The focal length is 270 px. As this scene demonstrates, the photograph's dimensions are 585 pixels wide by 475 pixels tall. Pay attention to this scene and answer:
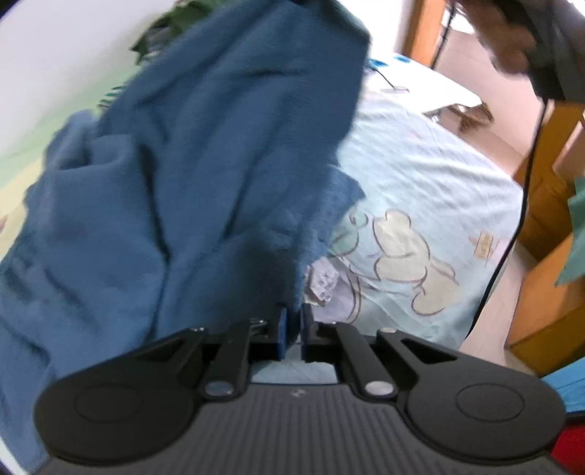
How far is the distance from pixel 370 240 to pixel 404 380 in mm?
169

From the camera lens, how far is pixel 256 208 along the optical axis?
18.1 cm

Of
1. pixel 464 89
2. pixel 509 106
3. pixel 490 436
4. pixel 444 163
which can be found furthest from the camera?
pixel 509 106

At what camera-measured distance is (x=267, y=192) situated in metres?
0.181

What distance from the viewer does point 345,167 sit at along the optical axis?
27.9 centimetres

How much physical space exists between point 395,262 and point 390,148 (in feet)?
0.527

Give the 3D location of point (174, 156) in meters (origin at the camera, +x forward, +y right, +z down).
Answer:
(0.175, -0.091, -0.062)

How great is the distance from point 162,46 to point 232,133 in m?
0.430

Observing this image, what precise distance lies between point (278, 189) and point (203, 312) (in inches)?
3.73

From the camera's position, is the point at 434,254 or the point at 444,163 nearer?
the point at 434,254

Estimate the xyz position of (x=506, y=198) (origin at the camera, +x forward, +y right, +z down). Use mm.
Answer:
(291, 281, -60)

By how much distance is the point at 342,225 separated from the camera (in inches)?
9.26

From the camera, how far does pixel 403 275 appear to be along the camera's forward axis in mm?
210

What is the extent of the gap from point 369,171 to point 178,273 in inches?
8.39

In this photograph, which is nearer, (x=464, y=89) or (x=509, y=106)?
(x=464, y=89)

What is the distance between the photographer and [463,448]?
3.5 centimetres

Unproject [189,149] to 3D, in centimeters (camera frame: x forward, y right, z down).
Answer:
(17.6, -8.0, -6.6)

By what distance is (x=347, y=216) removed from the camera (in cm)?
24.1

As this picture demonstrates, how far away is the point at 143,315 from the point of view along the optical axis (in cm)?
15.7

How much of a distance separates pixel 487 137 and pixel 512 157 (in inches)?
12.25

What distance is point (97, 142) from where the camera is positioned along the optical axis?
0.169m

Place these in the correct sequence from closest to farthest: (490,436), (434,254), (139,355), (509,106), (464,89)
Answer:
1. (490,436)
2. (139,355)
3. (434,254)
4. (464,89)
5. (509,106)

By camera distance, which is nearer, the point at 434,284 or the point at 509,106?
the point at 434,284
